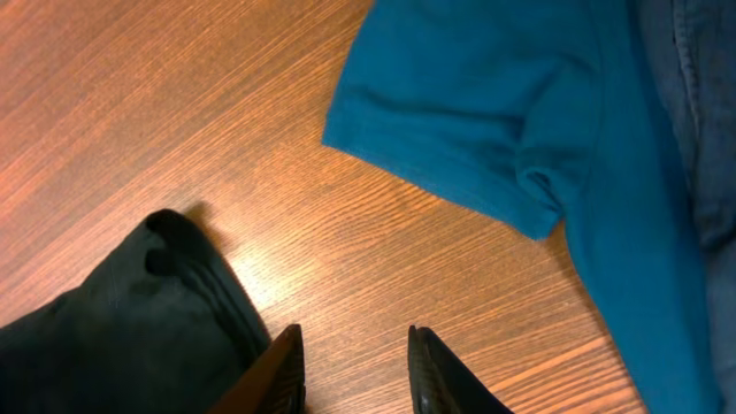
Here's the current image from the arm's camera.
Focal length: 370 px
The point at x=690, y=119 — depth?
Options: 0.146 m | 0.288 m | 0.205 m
0.205 m
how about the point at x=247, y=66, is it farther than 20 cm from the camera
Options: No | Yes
Yes
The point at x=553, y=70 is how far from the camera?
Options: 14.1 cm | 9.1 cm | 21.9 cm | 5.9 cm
21.9 cm
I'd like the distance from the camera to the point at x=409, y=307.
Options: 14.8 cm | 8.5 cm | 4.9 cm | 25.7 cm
25.7 cm
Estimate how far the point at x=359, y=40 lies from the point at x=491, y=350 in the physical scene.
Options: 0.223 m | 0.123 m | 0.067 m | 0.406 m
0.223 m
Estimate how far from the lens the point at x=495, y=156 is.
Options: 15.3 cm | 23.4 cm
23.4 cm
